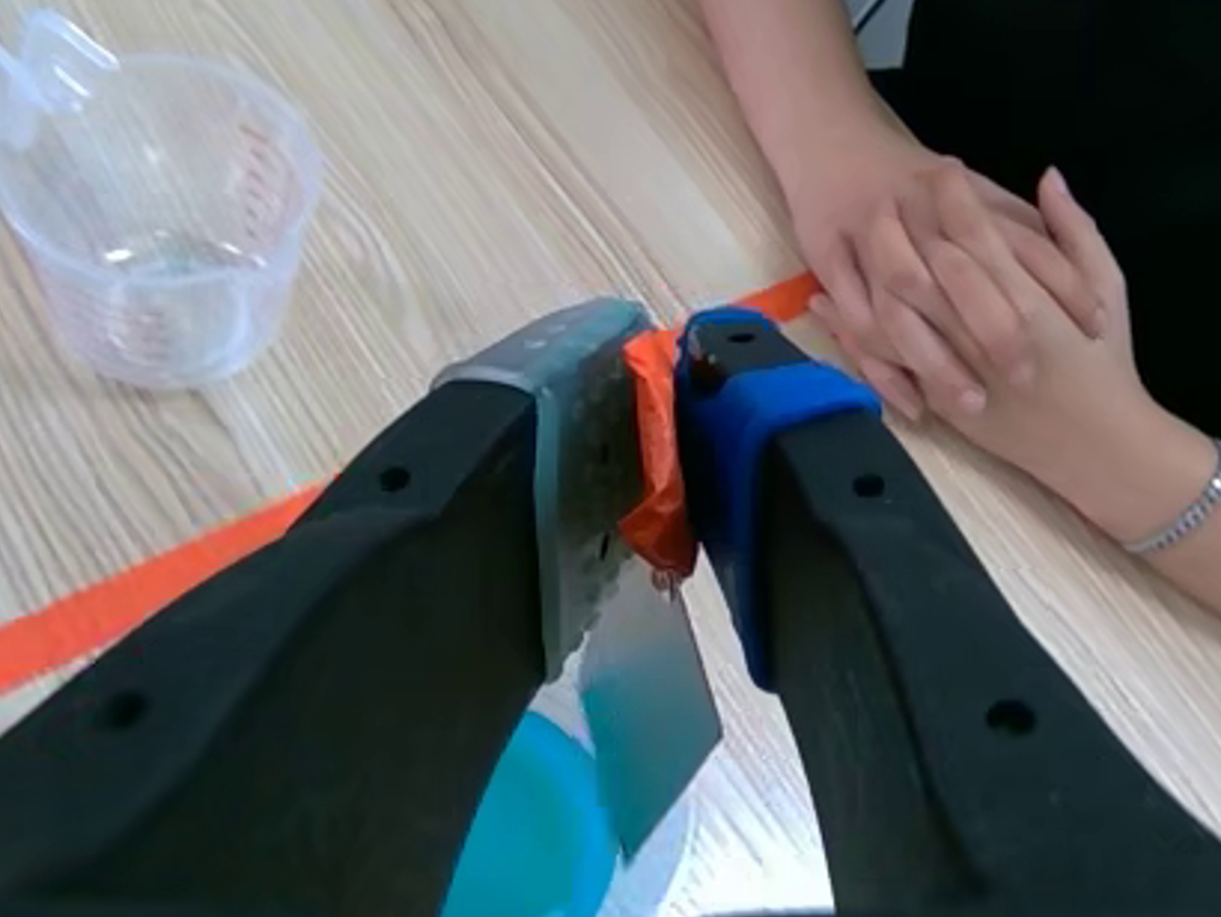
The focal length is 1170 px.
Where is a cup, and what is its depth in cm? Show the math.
Location: (150, 180)
Opposite edges: (71, 350), (162, 54)
Size in pixels = sqrt((162 - 71)^2 + (350 - 54)^2) = 310 px
Physical size: about 10.3 cm
Distance = focal length * physical size / size in pixels = 1170 * 10.3 / 310 = 38.9 cm
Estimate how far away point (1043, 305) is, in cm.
50.0
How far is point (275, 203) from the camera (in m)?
0.414
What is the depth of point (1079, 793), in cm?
6.2
